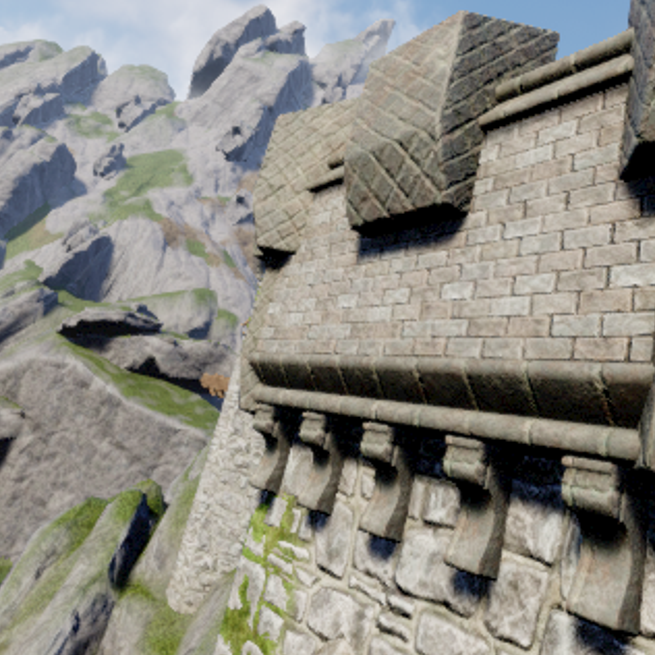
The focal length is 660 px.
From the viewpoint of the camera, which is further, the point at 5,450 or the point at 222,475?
the point at 5,450

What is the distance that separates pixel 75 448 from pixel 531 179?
2386 inches

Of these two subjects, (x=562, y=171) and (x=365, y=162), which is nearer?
(x=562, y=171)

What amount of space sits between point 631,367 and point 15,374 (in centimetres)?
6727

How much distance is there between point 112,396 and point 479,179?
193 ft

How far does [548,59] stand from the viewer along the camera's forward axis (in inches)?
239

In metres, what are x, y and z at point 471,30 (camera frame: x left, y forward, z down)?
(-1.26, 5.51, -2.62)

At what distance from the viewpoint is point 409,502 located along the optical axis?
5.74 metres

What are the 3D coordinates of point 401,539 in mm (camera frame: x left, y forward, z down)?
(-572, 5681, 1628)

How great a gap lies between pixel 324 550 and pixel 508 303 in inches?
119

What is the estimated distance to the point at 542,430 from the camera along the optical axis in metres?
4.34

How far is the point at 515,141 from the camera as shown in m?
5.20

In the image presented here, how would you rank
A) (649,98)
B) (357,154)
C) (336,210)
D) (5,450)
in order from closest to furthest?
(649,98)
(357,154)
(336,210)
(5,450)

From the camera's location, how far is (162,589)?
22836mm

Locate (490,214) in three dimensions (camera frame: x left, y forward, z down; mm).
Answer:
(-1273, 5192, -916)

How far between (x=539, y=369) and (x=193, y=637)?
62.1 ft

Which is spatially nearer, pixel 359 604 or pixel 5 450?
pixel 359 604

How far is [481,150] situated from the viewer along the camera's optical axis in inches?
217

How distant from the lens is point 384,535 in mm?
5595

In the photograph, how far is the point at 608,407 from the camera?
158 inches

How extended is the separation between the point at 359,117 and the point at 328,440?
314cm

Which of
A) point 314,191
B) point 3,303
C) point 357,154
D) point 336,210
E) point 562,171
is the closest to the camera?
point 562,171

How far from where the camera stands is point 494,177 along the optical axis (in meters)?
5.28
